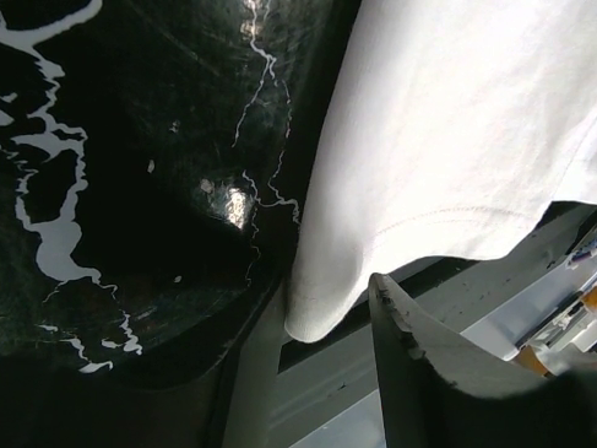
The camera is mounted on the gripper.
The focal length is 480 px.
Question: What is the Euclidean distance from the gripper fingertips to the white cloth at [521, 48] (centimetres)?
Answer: About 8.8cm.

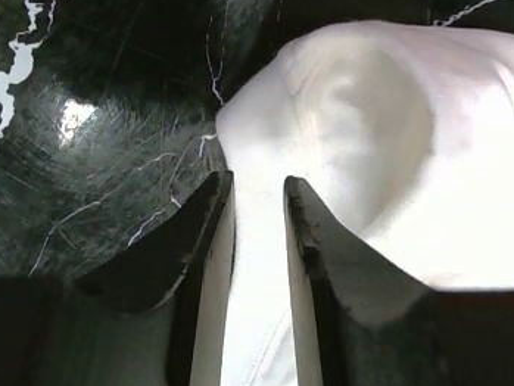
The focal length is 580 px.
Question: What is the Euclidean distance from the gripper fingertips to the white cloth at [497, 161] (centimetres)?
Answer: About 6.1cm.

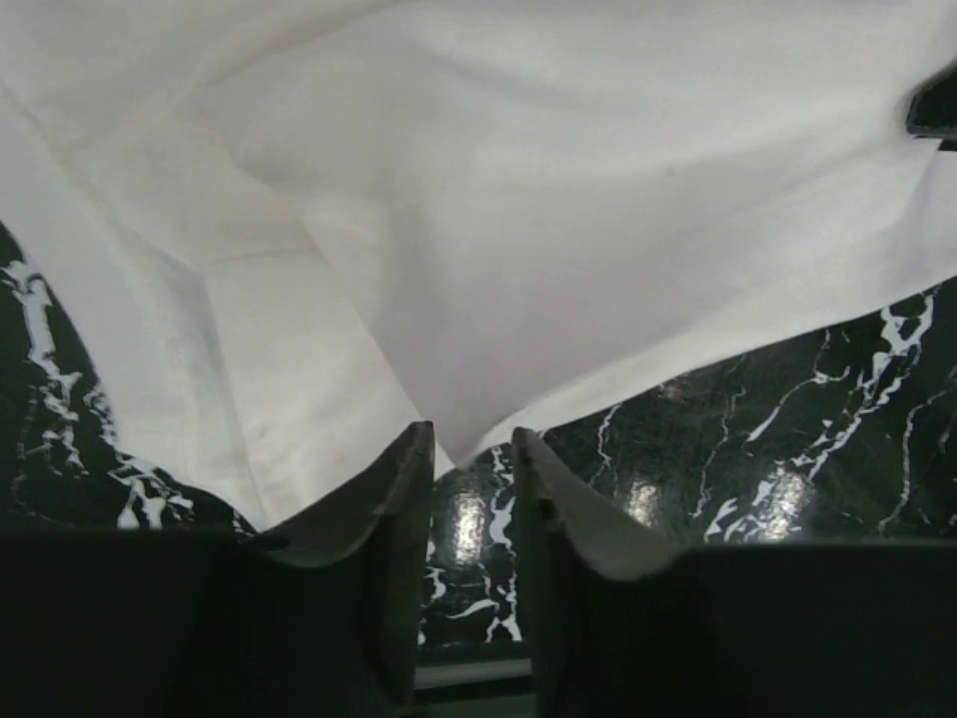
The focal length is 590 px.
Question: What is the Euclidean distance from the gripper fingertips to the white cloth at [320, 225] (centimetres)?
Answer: About 7.8cm.

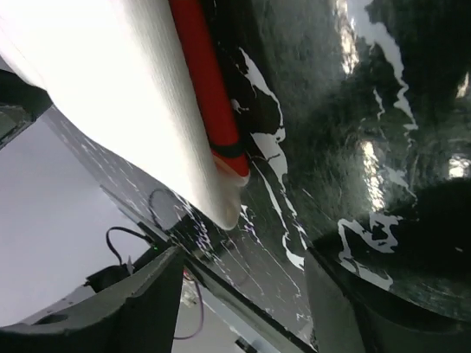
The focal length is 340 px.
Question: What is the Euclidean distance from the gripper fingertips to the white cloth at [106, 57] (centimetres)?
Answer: About 9.0cm.

